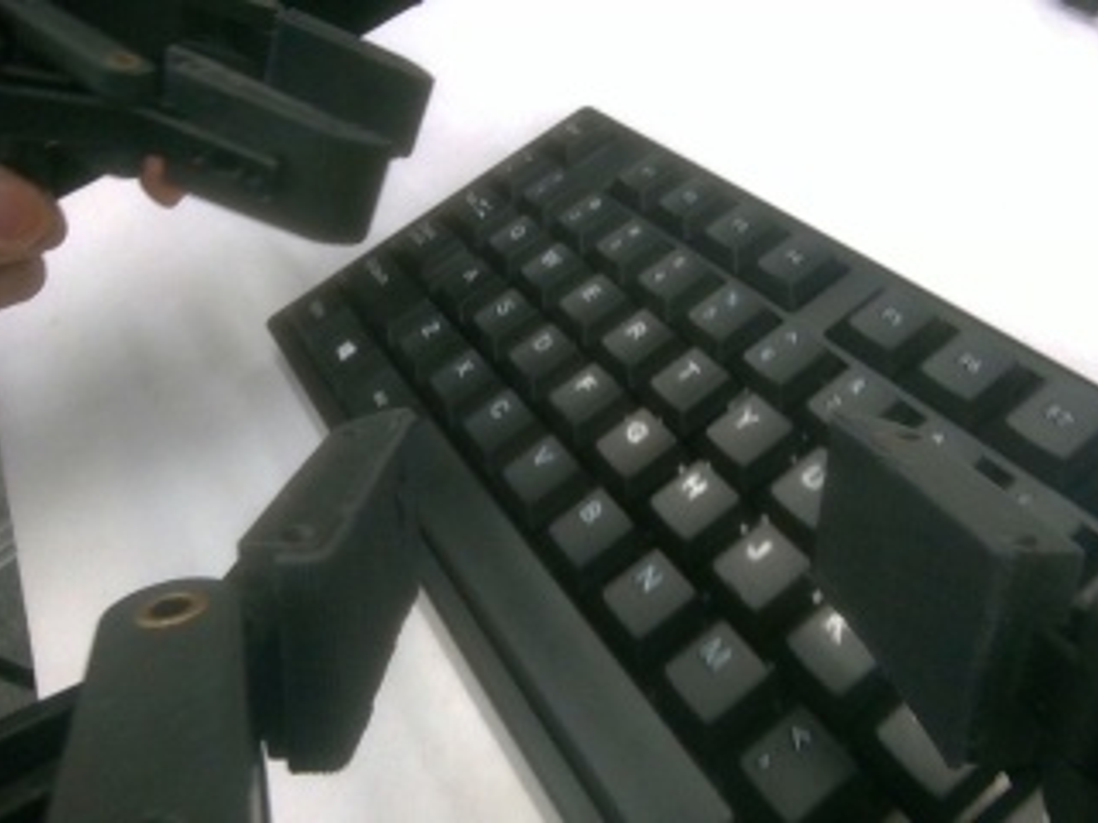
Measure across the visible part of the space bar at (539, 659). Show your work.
True span ≈ 1.7 cm
Edges: (514, 679), (585, 625)
Apparent span = √((585 - 514)² + (679 - 625)²) = 89 px
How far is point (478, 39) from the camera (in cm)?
33.6
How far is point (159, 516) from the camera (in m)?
0.21
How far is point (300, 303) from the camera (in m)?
0.23
